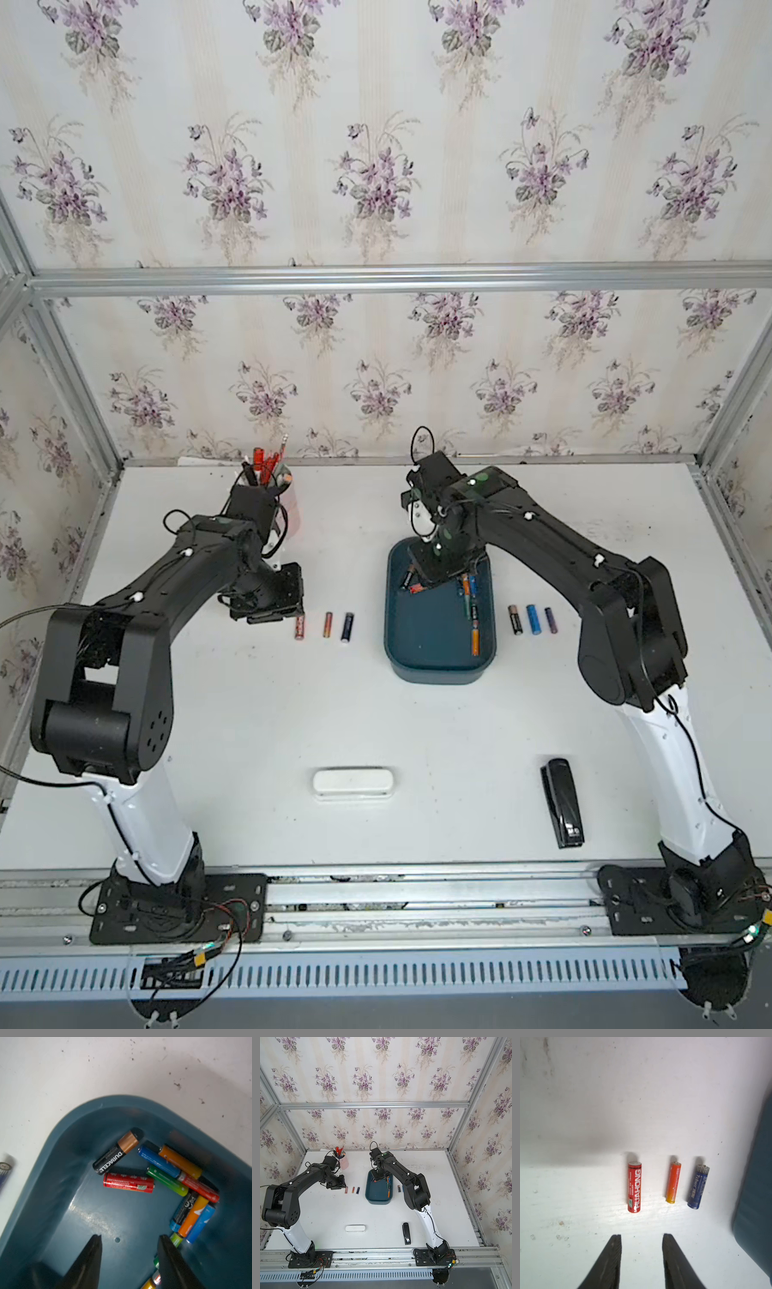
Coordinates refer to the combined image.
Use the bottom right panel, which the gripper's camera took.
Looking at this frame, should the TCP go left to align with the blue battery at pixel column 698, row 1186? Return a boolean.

False

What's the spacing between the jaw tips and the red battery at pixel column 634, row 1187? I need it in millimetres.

The red battery at pixel column 634, row 1187 is 53 millimetres away.

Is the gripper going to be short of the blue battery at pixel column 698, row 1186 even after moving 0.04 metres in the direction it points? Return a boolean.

True

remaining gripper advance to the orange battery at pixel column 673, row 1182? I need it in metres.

About 0.062 metres.

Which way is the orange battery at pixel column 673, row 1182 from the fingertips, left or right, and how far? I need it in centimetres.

3.1 centimetres to the right.

